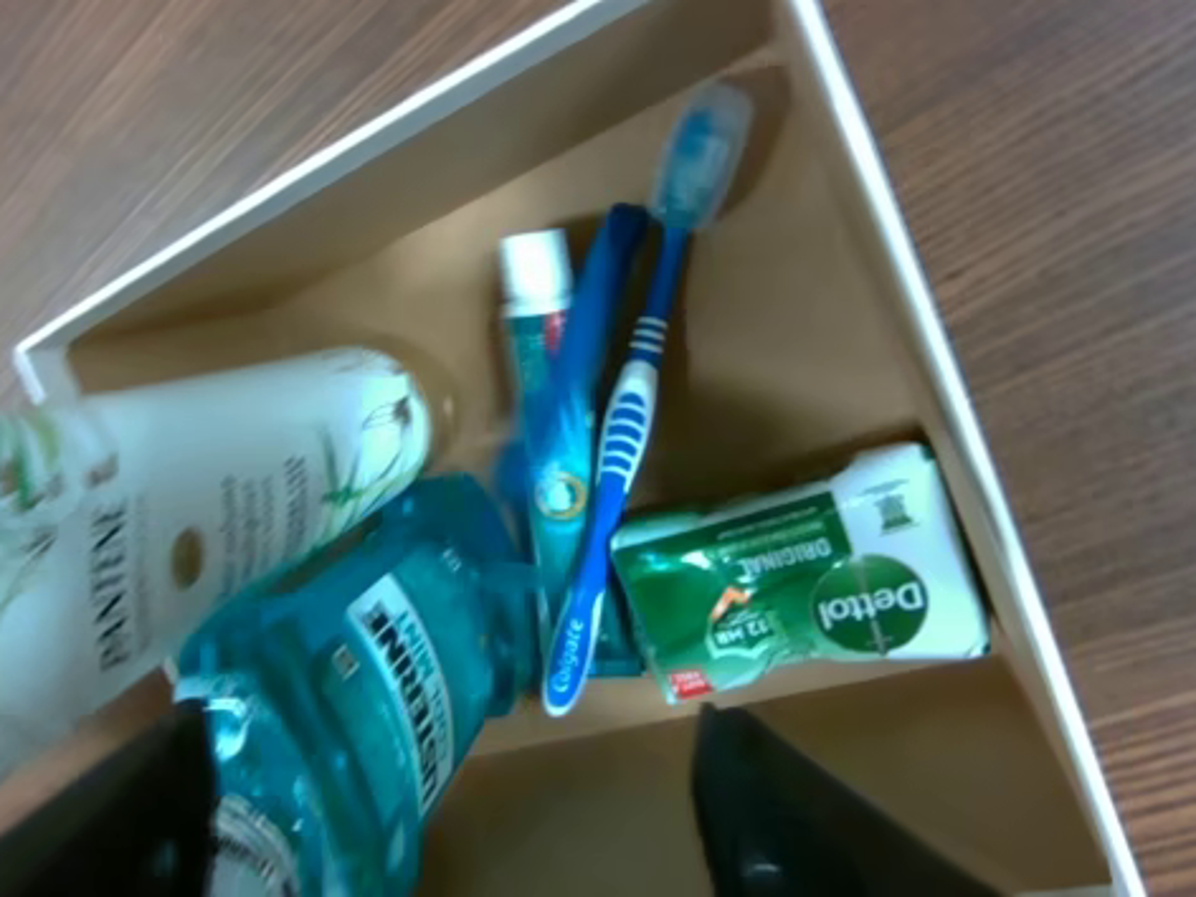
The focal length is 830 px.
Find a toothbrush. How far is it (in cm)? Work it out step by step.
Pixel: (713, 125)
Edges: (542, 702), (723, 84)
Span in pixels = √((723 - 542)² + (702 - 84)²) = 644 px
True span ≈ 18.5 cm
Depth = focal length · true span / span in pixels = 830 · 18.5 / 644 = 23.8 cm
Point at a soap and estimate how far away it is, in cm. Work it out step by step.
Pixel: (814, 571)
Edges: (637, 637), (961, 542)
Span in pixels = √((961 - 637)² + (637 - 542)²) = 338 px
True span ≈ 8.6 cm
Depth = focal length · true span / span in pixels = 830 · 8.6 / 338 = 21.1 cm
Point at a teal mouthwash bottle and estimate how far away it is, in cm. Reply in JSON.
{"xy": [350, 672], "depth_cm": 17.6}
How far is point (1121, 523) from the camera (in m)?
0.21
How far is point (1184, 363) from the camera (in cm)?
19.9
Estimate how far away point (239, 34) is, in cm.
26.7
